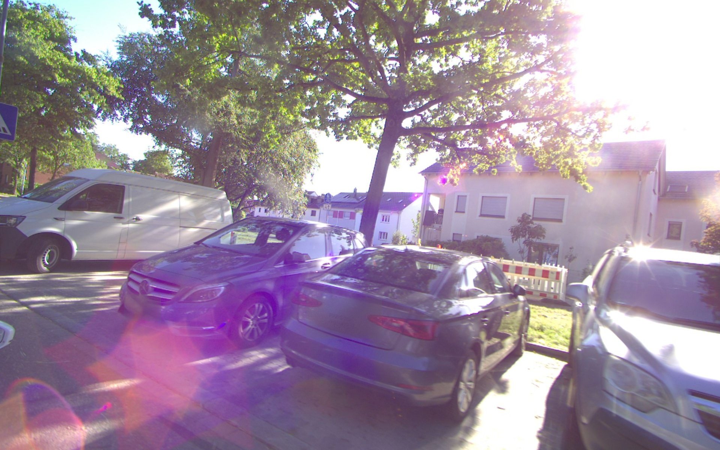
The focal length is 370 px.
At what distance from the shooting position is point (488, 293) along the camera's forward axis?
3.95 metres

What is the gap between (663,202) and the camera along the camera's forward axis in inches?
1099

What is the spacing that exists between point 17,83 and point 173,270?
18943 millimetres

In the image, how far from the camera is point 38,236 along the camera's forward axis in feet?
22.8

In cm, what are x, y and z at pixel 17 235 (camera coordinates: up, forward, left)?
(-1, 643, 597)

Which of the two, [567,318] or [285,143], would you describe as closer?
[567,318]

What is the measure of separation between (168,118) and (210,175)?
16.6 feet

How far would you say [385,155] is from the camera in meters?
9.76

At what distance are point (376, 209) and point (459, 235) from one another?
20.0 m

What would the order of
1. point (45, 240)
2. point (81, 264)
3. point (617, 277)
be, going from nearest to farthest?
1. point (617, 277)
2. point (45, 240)
3. point (81, 264)

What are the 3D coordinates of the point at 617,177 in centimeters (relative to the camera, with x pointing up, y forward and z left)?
(325, 2184, -1509)

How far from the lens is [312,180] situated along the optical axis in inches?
1126

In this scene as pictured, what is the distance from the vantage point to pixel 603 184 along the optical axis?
73.1 ft

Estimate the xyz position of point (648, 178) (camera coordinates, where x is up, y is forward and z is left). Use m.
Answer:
(3.15, 21.41, -16.59)

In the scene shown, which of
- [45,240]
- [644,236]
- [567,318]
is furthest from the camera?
[644,236]

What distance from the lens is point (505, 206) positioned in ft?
86.2

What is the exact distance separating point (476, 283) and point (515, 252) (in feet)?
77.5

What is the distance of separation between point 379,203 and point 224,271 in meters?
6.24

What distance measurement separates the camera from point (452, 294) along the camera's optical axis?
323cm

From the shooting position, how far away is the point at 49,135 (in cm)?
1582

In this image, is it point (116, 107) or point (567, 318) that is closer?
point (567, 318)

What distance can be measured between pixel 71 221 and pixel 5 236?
965 millimetres

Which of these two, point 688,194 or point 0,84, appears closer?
point 0,84
